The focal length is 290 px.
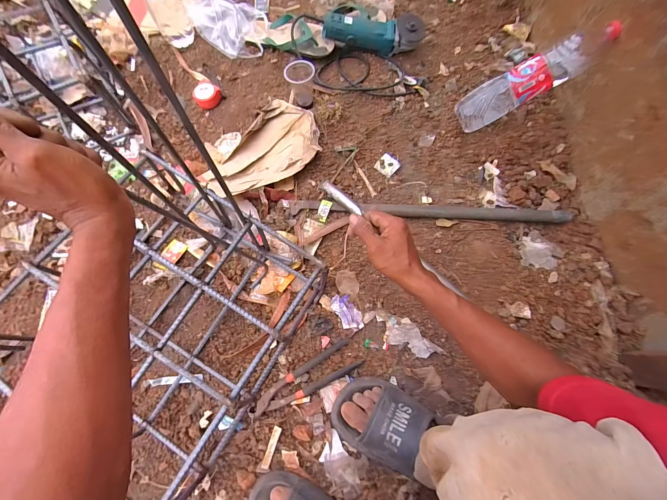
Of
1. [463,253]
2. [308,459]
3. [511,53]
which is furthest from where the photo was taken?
[511,53]

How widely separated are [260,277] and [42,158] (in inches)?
17.06

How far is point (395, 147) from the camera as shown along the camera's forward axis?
74.8 centimetres

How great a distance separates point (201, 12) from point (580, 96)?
1007mm

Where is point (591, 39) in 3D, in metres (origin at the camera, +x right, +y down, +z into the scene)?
(0.580, -0.474, 0.662)

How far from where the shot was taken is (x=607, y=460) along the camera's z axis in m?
0.135

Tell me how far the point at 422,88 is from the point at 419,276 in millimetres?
643

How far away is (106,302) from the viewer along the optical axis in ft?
0.747

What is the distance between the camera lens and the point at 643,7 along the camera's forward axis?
0.554m

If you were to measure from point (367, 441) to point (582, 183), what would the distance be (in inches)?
28.95

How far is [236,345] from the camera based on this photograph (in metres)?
0.577

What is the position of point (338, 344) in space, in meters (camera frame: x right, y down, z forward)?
(0.009, 0.183, 0.570)

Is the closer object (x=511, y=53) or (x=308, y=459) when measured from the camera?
(x=308, y=459)

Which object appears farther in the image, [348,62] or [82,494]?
[348,62]

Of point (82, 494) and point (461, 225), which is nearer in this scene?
point (82, 494)

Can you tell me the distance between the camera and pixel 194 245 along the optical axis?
637 millimetres

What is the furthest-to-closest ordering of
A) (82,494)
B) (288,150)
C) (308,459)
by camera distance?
(288,150)
(308,459)
(82,494)

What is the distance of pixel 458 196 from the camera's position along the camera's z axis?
690mm

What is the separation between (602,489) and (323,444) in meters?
0.486

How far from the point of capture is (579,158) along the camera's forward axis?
27.34 inches

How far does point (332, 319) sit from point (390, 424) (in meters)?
0.205

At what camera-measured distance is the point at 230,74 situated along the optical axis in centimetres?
79.7

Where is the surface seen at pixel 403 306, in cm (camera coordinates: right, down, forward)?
(14.1, 11.3, 59.5)
